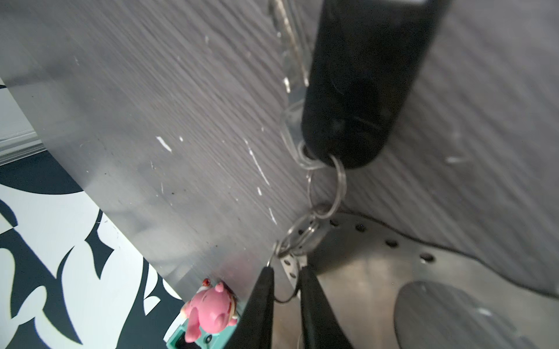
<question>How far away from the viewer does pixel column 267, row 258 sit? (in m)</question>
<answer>About 0.118 meters</answer>
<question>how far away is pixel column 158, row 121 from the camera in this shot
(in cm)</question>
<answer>About 10.8 centimeters</answer>
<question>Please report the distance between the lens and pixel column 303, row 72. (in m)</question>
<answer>About 0.052 meters</answer>
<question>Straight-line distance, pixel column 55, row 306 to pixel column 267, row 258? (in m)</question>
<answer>About 0.589 meters</answer>
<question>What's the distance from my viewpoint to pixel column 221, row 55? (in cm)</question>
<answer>About 6.4 centimeters</answer>
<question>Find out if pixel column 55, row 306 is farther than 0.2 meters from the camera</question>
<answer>Yep</answer>
